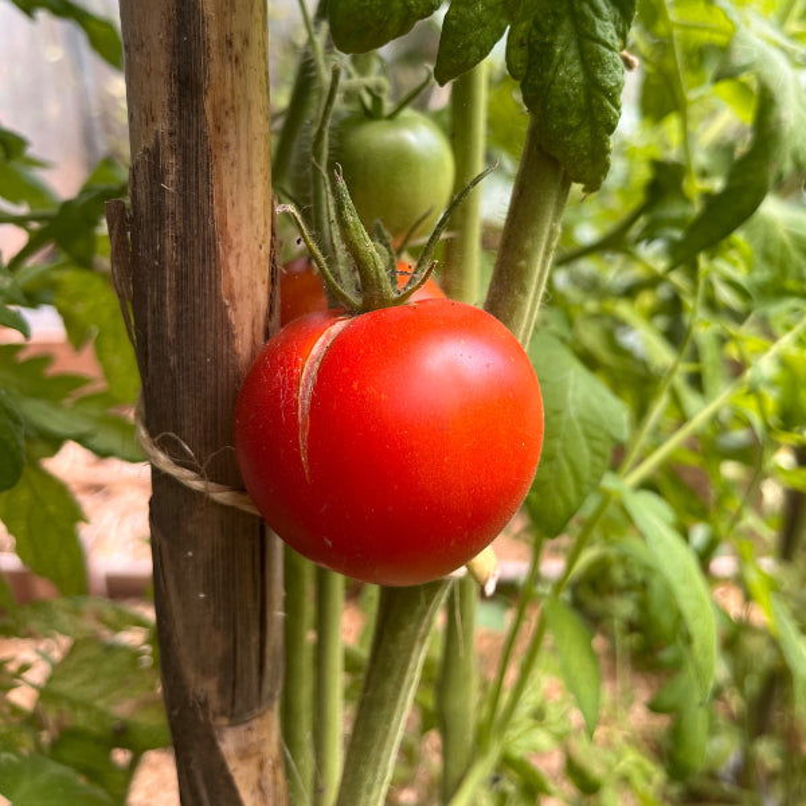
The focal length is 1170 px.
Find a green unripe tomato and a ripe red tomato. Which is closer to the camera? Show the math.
Green unripe tomato: pixel (395, 169), depth ≈ 33.4 cm
Ripe red tomato: pixel (391, 437), depth ≈ 26.6 cm
Depths: 26.6 < 33.4
Closer: ripe red tomato
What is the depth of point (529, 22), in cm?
26.7
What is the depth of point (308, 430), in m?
0.271
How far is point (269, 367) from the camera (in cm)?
27.8
